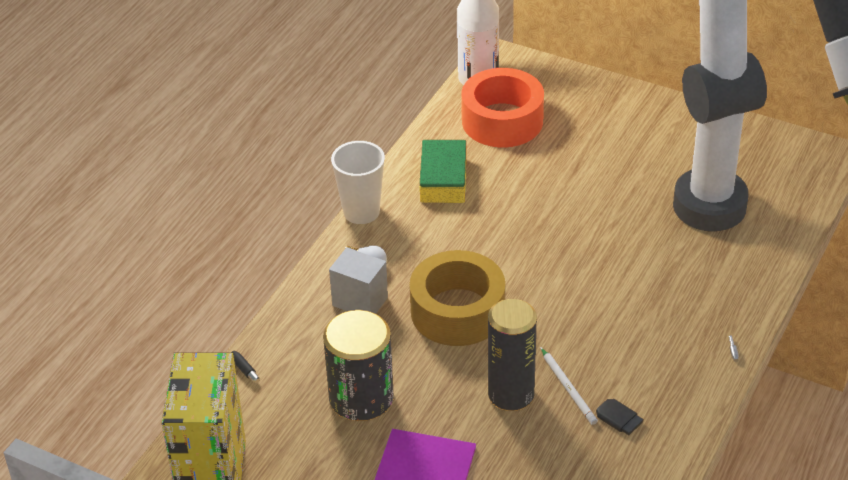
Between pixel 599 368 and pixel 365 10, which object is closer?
pixel 599 368

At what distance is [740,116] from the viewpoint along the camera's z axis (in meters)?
2.053

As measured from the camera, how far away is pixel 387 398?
6.335ft

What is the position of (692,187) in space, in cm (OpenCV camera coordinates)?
(33.5, -6.6, 214.7)

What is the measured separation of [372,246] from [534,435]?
0.336 m

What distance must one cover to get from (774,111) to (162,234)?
115.1 cm

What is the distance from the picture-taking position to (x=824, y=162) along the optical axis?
224.0cm

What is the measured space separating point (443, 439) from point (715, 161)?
0.496 metres

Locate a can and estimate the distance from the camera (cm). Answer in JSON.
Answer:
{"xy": [359, 365], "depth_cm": 186.9}

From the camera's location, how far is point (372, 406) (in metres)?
1.919

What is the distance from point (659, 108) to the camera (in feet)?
7.641

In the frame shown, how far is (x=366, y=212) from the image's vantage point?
2.160m

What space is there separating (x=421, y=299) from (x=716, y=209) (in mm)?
399

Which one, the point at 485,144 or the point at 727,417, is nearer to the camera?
the point at 727,417

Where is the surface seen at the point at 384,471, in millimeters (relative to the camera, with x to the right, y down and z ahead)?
(-43, 252, 1874)

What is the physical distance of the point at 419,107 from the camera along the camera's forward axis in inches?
130.07

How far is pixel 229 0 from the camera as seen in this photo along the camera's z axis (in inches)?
140.77

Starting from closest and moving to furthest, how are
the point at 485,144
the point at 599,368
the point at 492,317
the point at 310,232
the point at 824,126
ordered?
the point at 492,317 → the point at 599,368 → the point at 485,144 → the point at 824,126 → the point at 310,232
